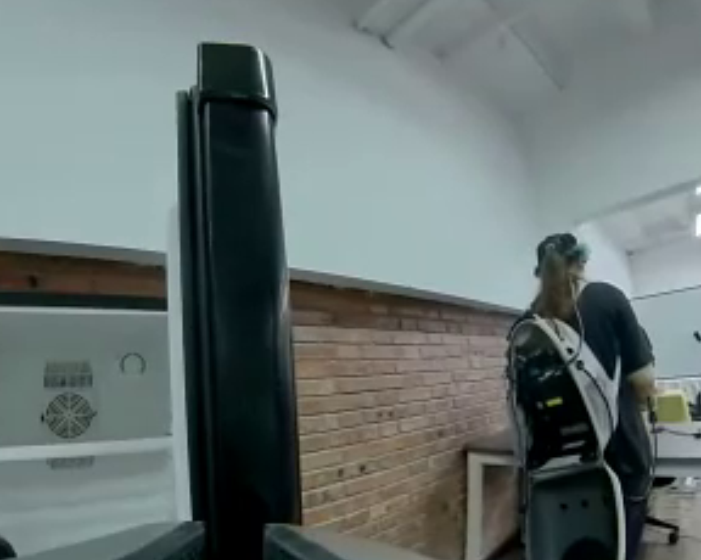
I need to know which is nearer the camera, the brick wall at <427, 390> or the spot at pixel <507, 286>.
The brick wall at <427, 390>.

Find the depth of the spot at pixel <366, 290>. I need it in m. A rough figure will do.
1.44 meters.

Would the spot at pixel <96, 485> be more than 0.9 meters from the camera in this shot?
No.

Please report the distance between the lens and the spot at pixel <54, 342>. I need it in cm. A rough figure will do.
48 centimeters.

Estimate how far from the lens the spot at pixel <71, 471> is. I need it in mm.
458 millimeters.

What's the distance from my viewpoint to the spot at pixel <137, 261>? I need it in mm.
803 millimeters.

